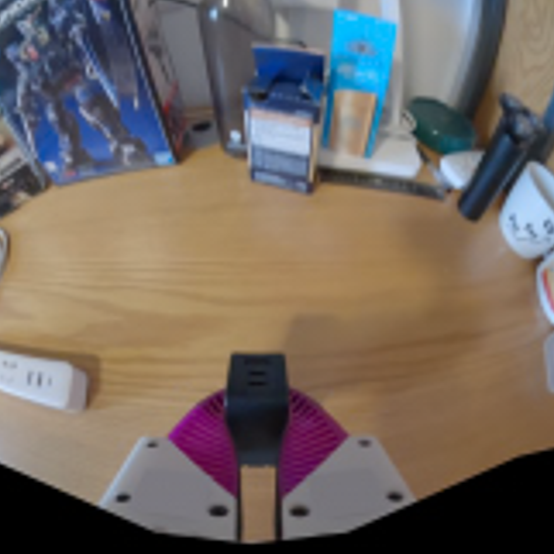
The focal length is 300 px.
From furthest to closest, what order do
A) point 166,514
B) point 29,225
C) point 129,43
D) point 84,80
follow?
point 29,225, point 84,80, point 129,43, point 166,514

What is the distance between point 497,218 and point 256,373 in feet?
1.201

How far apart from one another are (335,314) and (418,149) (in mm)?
267

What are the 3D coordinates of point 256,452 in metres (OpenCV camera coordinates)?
(-0.008, 0.082, 0.123)

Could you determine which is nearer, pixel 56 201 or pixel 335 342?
pixel 335 342

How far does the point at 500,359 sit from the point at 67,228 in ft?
1.640

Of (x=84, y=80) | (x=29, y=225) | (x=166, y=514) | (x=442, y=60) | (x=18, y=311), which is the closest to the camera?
(x=166, y=514)

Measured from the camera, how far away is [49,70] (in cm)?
16.8

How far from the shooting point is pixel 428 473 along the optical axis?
0.607 ft

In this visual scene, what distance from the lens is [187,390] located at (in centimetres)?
22.0

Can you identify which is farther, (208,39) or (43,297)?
(43,297)

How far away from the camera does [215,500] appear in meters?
0.064

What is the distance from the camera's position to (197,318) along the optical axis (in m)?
0.248

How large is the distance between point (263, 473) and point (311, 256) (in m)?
0.191

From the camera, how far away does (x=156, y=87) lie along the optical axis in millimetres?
236

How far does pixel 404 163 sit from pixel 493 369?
0.801 ft

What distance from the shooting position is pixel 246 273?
268 millimetres

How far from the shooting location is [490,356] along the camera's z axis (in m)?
0.229

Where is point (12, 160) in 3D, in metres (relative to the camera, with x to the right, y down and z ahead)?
(-0.351, -0.158, 0.257)

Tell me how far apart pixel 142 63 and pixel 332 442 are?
30.8 centimetres

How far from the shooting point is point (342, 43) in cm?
19.3

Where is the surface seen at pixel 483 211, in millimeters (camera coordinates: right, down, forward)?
(246, -74, 286)
